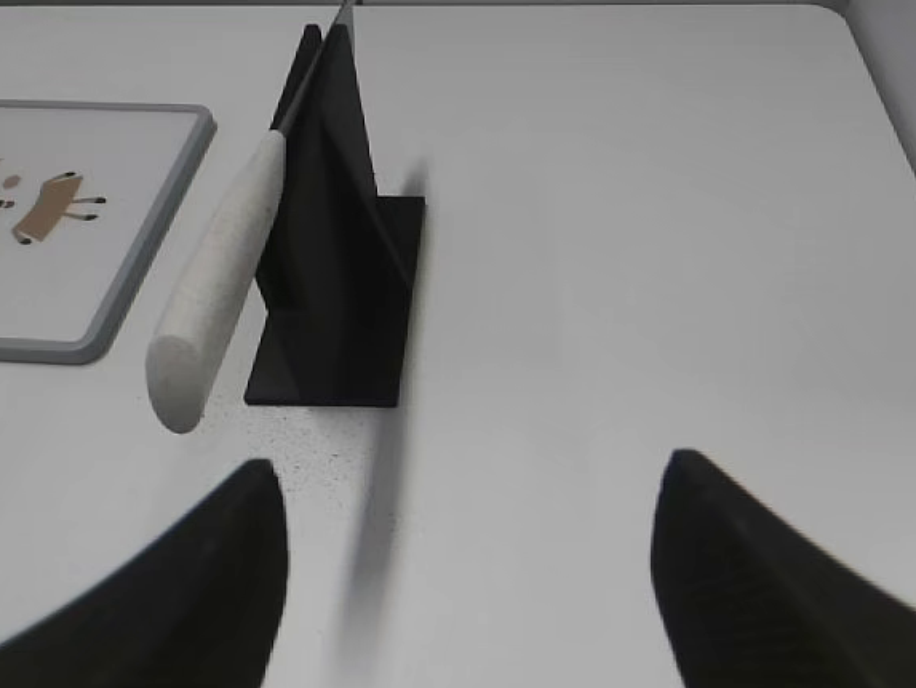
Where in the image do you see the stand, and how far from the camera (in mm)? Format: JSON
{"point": [339, 280], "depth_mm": 390}
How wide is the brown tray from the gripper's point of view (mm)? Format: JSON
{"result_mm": null}
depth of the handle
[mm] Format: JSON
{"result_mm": 252}
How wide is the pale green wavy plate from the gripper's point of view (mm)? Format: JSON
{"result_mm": null}
